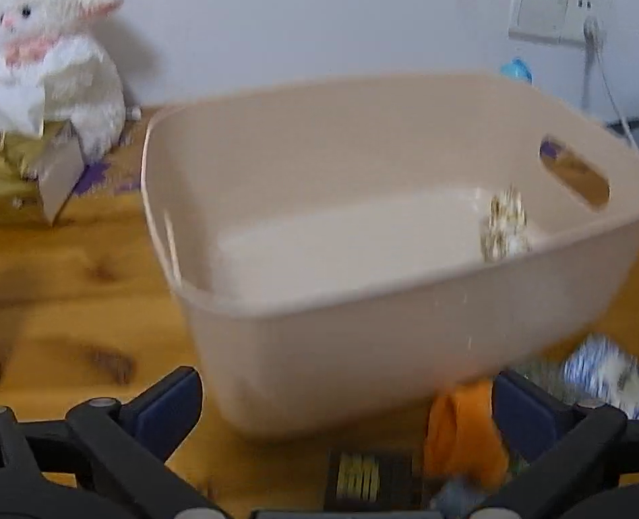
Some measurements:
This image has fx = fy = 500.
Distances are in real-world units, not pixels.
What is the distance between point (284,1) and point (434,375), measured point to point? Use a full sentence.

Measured in 3D, the distance from point (284,1) to point (434,375) is 48.0 centimeters.

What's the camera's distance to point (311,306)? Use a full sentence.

Relative to the camera, point (311,306) sits at a depth of 17.9 centimeters.

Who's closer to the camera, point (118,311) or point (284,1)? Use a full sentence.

Looking at point (118,311) and point (284,1), the camera sits closer to point (118,311).

